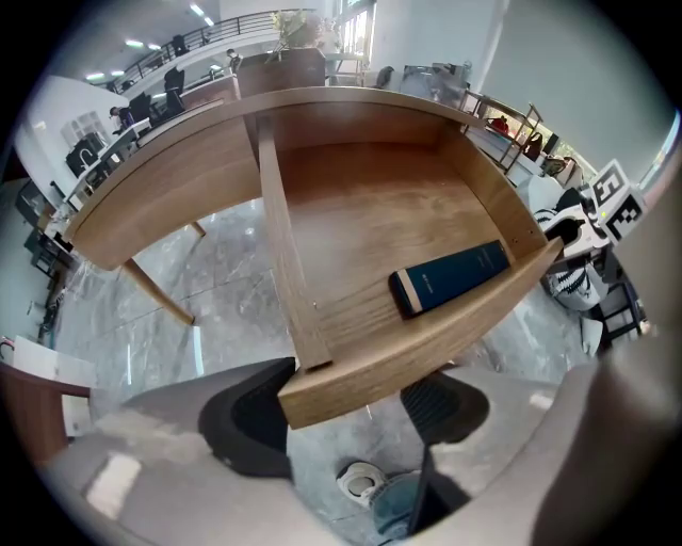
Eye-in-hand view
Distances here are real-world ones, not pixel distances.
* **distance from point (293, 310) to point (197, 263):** 69.5 centimeters.
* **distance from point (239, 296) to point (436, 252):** 53.3 centimeters.
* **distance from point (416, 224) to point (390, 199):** 4.6 centimeters.
